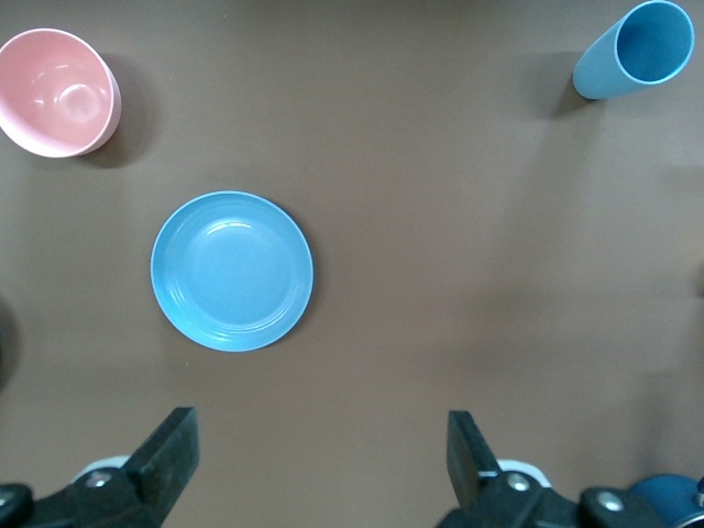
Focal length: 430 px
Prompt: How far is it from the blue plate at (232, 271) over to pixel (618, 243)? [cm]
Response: 49.1 centimetres

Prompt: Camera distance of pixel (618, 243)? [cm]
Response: 53.7 centimetres

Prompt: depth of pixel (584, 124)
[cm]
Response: 52.0 centimetres

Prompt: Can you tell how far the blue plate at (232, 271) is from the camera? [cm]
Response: 53.5 centimetres

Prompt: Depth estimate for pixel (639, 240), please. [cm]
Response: 53.7 centimetres

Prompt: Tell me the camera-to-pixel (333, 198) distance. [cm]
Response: 52.9 centimetres

